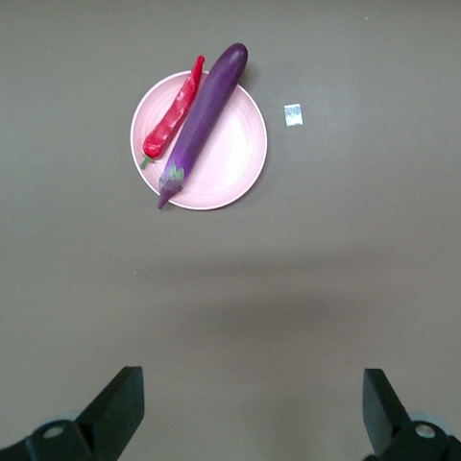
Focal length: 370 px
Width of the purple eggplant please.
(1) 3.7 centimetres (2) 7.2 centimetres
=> (1)
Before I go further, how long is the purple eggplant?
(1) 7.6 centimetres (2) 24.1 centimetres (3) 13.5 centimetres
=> (2)
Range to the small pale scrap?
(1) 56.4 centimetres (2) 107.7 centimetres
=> (1)
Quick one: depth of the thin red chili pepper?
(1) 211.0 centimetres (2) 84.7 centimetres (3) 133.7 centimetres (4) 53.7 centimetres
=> (4)
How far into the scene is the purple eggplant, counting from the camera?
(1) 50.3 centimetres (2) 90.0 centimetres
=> (1)
